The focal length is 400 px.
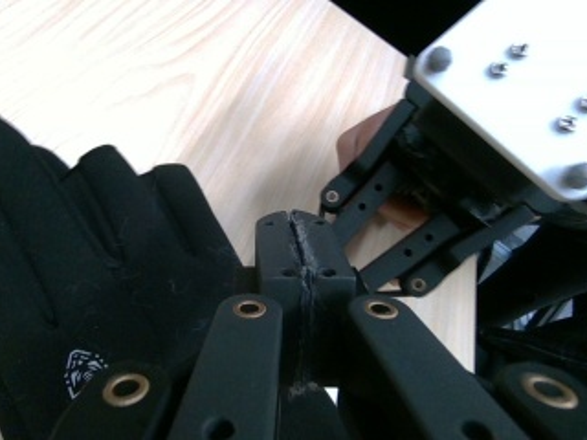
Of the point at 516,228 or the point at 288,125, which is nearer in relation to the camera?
the point at 516,228

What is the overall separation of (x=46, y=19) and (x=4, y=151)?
106 millimetres

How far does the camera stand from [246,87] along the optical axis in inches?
10.71

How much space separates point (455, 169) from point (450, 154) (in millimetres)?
11

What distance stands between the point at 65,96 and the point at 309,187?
148mm

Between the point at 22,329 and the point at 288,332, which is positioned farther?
the point at 22,329

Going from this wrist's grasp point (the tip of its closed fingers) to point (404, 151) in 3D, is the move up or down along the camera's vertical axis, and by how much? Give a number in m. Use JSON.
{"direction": "up", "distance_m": 0.035}

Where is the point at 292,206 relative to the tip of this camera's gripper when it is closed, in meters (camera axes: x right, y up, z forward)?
(0.000, 0.016, 0.127)

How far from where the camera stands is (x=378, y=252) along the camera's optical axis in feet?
0.843

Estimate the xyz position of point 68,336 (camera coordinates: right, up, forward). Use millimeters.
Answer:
(-80, -41, 134)

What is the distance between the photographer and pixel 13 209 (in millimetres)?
150

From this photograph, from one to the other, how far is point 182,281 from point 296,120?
0.502 feet

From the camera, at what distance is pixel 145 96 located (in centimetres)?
22.4

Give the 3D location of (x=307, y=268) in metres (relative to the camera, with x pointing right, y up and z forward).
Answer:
(0.003, -0.010, 0.084)

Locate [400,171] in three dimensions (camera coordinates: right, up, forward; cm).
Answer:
(4.5, 2.0, 17.3)

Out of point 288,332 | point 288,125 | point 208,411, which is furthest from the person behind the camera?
point 288,125

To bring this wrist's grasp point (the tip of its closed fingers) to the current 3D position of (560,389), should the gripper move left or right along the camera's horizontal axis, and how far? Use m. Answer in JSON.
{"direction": "right", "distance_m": 0.038}

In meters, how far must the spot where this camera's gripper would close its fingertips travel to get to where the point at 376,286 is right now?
0.066

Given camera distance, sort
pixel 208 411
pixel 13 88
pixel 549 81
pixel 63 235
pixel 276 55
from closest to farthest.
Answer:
1. pixel 208 411
2. pixel 549 81
3. pixel 63 235
4. pixel 13 88
5. pixel 276 55

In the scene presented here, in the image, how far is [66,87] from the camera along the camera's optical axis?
0.200 metres

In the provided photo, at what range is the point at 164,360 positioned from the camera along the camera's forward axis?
156 mm

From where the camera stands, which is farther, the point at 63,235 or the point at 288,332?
the point at 63,235

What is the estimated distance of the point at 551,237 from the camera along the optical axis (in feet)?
1.383

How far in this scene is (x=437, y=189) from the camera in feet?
0.538

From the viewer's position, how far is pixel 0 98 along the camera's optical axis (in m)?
0.178

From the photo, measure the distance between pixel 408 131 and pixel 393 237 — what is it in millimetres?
116

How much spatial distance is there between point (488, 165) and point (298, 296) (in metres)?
0.099
